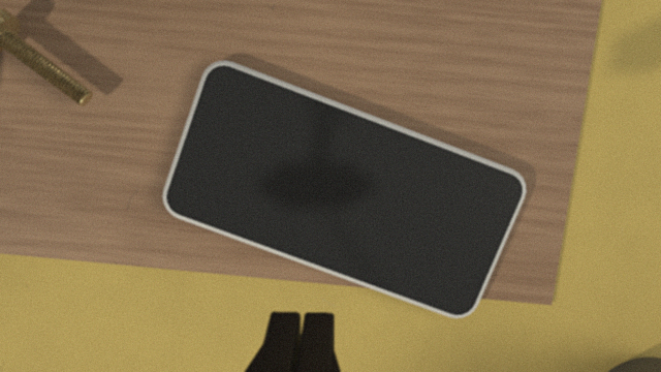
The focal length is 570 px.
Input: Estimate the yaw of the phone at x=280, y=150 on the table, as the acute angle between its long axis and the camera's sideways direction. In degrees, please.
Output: 21 degrees
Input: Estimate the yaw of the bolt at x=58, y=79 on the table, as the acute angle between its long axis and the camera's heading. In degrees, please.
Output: 51 degrees
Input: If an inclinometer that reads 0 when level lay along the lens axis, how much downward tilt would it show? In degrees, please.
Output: 81 degrees
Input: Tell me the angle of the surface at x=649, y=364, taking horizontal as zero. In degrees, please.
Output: 81 degrees
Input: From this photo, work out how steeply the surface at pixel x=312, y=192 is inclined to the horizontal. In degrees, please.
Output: 0 degrees
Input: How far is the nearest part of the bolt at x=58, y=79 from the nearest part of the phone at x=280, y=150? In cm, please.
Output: 4.1 centimetres
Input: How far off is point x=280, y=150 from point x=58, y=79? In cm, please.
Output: 9.6 centimetres
